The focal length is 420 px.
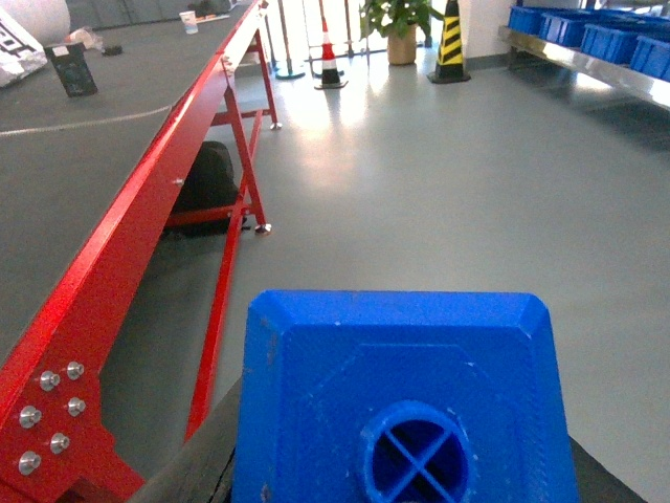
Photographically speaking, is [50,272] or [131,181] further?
[131,181]

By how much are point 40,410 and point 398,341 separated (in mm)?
481

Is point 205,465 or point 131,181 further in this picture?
point 131,181

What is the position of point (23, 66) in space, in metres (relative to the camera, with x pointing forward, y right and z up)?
(1.449, -1.106, 0.673)

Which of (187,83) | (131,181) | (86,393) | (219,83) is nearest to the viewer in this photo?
(86,393)

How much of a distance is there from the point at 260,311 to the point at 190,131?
110.0cm

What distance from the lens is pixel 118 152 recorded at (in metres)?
0.84

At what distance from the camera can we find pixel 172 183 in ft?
2.85

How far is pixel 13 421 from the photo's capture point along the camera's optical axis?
37.8cm

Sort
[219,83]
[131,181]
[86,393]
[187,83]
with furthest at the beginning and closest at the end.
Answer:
[219,83], [187,83], [131,181], [86,393]

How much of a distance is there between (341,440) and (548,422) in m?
0.03

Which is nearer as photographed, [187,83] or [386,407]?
[386,407]

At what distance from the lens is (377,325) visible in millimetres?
62

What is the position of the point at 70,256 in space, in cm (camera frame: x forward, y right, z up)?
(56.2, -36.6, 0.7)

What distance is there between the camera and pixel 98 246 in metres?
0.58

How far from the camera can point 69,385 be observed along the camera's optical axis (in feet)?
1.49

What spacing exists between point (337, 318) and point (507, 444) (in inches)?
1.20

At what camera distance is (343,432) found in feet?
0.20

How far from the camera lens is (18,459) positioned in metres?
0.38

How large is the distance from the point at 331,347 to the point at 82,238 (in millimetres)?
649

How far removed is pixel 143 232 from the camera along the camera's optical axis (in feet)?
2.32

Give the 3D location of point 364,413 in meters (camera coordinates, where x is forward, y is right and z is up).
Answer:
(0.062, 0.003, -0.022)
